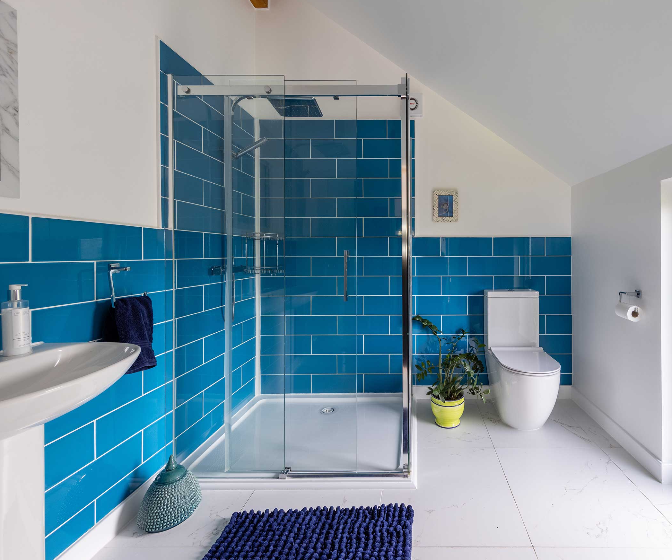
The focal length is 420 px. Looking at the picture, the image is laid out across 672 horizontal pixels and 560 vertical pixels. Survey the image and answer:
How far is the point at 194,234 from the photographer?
204 cm

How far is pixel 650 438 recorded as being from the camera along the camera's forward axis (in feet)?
6.88

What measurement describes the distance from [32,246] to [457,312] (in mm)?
2587

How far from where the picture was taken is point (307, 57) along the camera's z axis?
120 inches

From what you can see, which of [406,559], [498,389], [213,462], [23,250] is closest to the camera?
[23,250]

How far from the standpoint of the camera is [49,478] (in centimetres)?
134

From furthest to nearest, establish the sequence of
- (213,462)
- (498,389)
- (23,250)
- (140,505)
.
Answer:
(498,389)
(213,462)
(140,505)
(23,250)

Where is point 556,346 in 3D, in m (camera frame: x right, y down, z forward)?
(1.62, 0.49, 3.07)

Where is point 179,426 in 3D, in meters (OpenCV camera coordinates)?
(-0.76, 0.71, 2.05)

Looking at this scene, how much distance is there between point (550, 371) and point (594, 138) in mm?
1292

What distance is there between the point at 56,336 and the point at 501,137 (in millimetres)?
2866

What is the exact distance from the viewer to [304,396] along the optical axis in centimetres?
200

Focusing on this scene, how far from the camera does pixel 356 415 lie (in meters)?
2.25

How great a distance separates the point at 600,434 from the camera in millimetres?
2521

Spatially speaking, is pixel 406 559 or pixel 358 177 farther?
pixel 358 177

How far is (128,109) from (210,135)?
0.42 metres

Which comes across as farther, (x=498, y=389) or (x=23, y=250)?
(x=498, y=389)

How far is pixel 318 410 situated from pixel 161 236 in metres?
1.11

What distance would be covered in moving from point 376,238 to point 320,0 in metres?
1.82

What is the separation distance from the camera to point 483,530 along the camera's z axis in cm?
170

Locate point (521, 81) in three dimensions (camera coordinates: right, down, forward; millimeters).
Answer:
(931, -997, 2056)

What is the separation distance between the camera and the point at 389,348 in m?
3.07

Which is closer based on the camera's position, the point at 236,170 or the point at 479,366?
the point at 236,170
